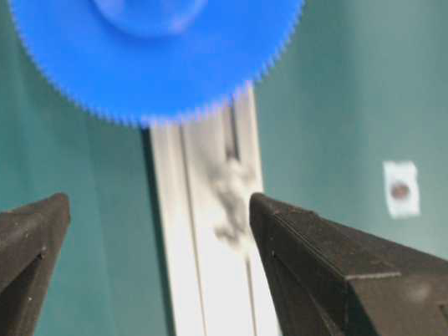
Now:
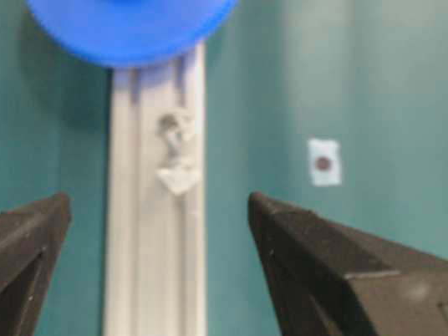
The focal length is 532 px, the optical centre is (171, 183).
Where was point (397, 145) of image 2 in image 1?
out of view
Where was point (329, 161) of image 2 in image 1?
[407, 188]
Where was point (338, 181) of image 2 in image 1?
[417, 211]
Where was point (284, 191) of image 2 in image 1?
[357, 225]
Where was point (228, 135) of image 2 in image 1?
[291, 166]
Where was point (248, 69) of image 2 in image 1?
[310, 82]
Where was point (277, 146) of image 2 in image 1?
[347, 175]
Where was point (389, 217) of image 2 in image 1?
out of view
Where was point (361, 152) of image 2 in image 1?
[444, 175]
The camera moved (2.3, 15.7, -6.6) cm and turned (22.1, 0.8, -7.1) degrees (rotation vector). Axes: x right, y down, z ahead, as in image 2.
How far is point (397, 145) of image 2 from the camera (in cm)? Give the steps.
In image 1: out of view, so can't triangulate
Estimated depth ≈ 36.2 cm
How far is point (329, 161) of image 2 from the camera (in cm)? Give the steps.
In image 1: (407, 188)
Lens distortion: small
Without the rotation = (407, 188) rotated by (-22.1, -0.8, 7.1) degrees = (404, 436)
Parallax in y = 436 − 161 = 275 px
Pixels from centre = 436 − 183 = 253 px
Depth = (focal length × move down − pixels from centre × move ahead) / parallax = (532 × 15.7 − 253 × (-6.6)) / 275 = (8352.4 − (-1669.8)) / 275 = 10022.2 / 275 = 36.4 cm
